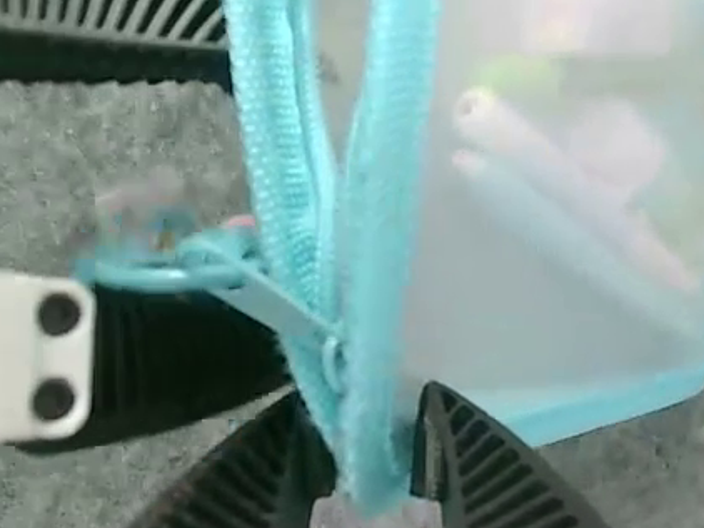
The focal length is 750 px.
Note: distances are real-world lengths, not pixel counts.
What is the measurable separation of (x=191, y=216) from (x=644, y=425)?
0.17m

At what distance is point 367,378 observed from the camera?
121mm

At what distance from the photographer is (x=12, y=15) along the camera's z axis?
0.380ft

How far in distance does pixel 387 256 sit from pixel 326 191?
0.01 metres

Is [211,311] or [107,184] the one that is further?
[107,184]

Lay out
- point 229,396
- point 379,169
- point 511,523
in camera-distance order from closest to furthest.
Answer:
point 511,523 → point 379,169 → point 229,396

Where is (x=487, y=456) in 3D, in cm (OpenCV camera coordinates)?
(2.0, 2.9, 11.2)

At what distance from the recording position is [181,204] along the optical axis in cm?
24.8

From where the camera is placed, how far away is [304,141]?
123mm

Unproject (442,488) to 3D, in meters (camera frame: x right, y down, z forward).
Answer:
(0.014, 0.034, 0.112)

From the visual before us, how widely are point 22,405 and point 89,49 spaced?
59mm

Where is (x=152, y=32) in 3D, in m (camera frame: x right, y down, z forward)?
(-0.034, -0.039, 0.135)

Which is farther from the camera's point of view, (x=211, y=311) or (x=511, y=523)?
(x=211, y=311)

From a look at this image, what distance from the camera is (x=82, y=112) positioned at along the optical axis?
0.25 m

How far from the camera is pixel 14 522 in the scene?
0.24 meters

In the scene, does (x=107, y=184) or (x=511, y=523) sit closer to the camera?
(x=511, y=523)

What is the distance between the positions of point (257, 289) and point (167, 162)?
140 mm

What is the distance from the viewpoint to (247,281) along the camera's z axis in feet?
0.40

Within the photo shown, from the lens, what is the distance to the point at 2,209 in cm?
24.3

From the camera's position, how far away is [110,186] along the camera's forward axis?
9.70 inches

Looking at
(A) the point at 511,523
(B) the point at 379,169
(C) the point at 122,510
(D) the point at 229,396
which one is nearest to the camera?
(A) the point at 511,523

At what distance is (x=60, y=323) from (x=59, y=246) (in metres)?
0.14
